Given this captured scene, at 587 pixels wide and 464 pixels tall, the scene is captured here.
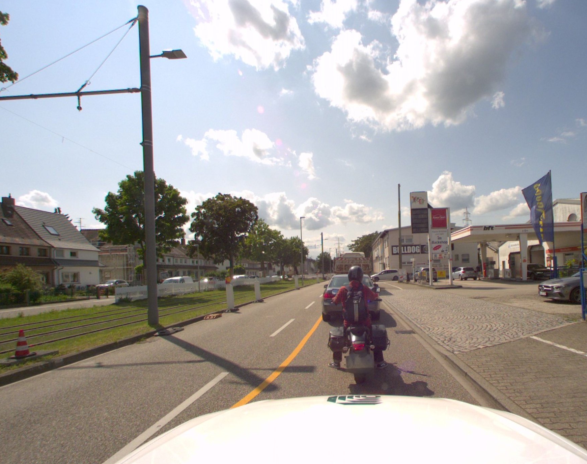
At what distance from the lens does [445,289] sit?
66.4 feet

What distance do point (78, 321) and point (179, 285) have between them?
15976mm

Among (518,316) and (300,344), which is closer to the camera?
(300,344)

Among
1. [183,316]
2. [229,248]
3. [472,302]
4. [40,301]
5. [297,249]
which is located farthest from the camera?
[297,249]

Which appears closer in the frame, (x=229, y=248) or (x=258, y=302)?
(x=258, y=302)

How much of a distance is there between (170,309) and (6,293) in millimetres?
15842

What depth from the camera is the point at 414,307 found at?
39.8 ft

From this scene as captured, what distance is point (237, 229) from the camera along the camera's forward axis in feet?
139

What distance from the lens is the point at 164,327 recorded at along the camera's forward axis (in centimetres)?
1042

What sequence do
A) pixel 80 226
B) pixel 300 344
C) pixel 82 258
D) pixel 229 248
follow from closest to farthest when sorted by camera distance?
pixel 300 344 < pixel 229 248 < pixel 82 258 < pixel 80 226

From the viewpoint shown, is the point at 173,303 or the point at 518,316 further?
the point at 173,303

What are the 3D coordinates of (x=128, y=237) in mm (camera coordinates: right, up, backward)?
(-11306, -571, -25567)

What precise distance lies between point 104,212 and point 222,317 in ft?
58.1

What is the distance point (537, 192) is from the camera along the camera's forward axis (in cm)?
1500

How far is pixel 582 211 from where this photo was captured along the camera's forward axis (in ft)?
23.5

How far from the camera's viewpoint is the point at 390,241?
4801 centimetres

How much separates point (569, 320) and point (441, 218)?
18197mm

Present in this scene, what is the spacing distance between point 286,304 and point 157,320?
21.9ft

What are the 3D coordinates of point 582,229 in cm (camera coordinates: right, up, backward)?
(720, 11, -714)

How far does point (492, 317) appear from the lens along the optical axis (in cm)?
830

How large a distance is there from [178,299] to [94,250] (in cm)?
2736

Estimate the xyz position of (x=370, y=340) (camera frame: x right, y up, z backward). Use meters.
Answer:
(1.10, -1.52, -4.41)

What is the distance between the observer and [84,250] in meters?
45.8
